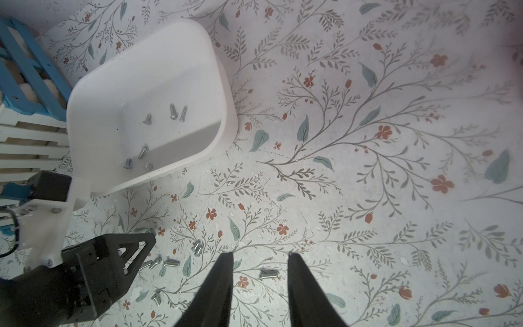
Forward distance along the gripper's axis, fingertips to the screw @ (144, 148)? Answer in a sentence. Measured along the approach axis, the fingertips are short of the screw @ (144, 148) by 0.213 m.
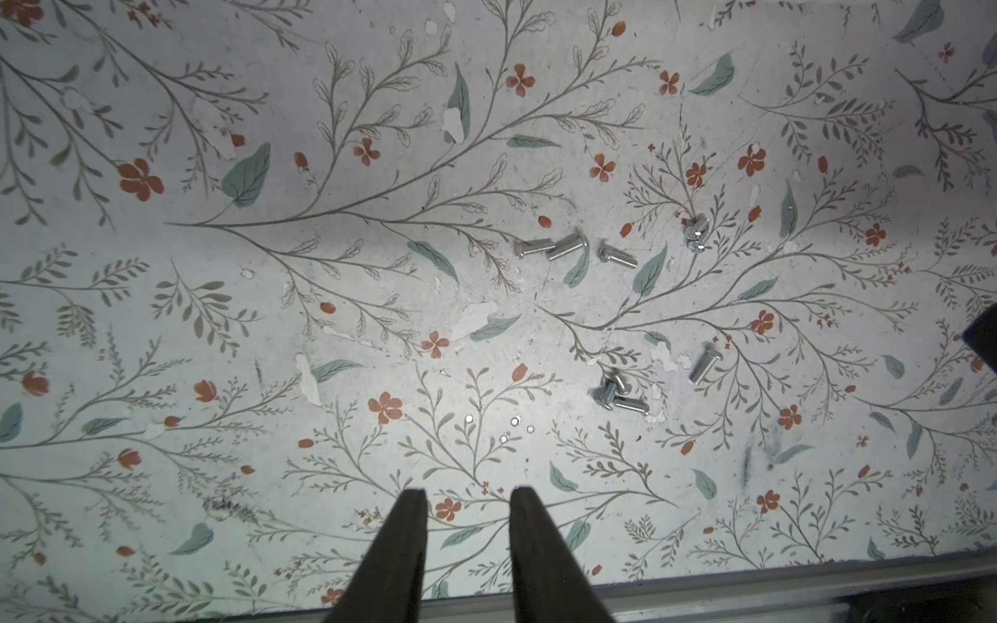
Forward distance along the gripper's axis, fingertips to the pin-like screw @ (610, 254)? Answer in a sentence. Measured along the approach axis, the fingertips are short of the pin-like screw @ (610, 254) by 0.128 m.
